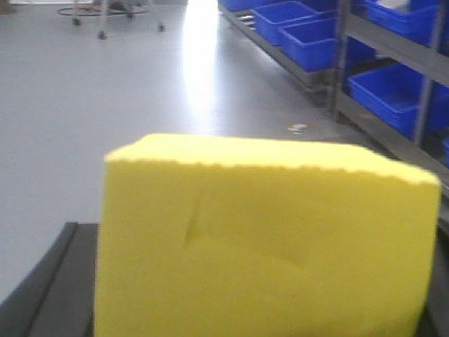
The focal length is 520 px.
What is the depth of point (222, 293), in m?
0.08
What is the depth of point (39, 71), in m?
3.08
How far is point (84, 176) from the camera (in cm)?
199.9
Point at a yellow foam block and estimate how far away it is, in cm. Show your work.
Position in the image: (262, 262)
Opposite edges: (99, 256), (429, 273)
Apparent span = sqrt((429 - 99)**2 + (273 - 256)**2) = 330 px
Physical span ~ 5.1 cm
Distance = focal length * physical span / apparent span = 520 * 5.1 / 330 = 8.0 cm
